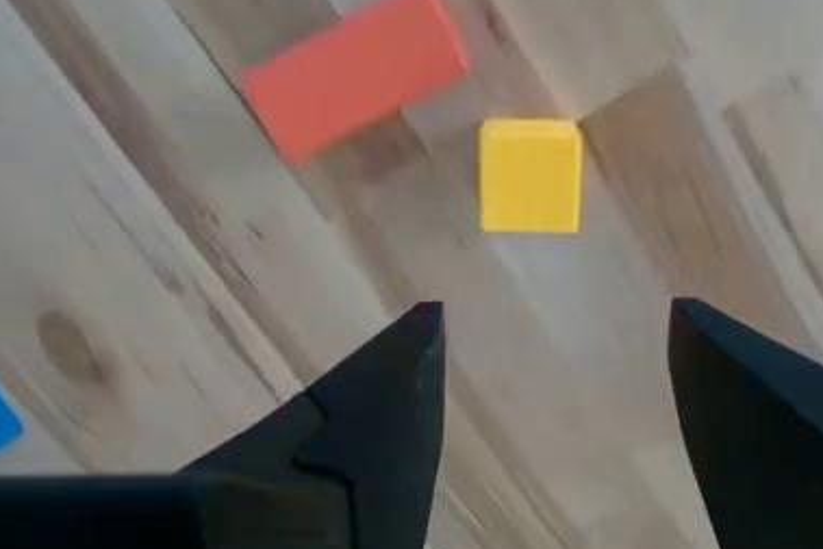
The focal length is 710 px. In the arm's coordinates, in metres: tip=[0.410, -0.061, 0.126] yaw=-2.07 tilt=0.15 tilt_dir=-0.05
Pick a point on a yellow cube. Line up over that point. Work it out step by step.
Yellow cube: at (530, 172)
Where the gripper would land: (557, 194)
Gap right in the image ≈ -0.007 m
Gap up in the image ≈ 0.007 m
Image right, in the arm's axes = (cos(yaw), sin(yaw)) = (cos(-2.07), sin(-2.07)) = (-0.479, -0.878)
Image up, in the arm's axes = (-sin(yaw), cos(yaw)) = (0.878, -0.479)
Move = gap right · image right + gap up · image up = -0.007 · (-0.479, -0.878) + 0.007 · (0.878, -0.479) = (0.009, 0.003) m
New position = tip + move = (0.410, -0.061) + (0.009, 0.003) = (0.419, -0.058) m
Distance to move = √(0.009² + 0.003²) = 0.009 m
Already lined up (within 0.02 m)? 0.009 < 0.02, so yes
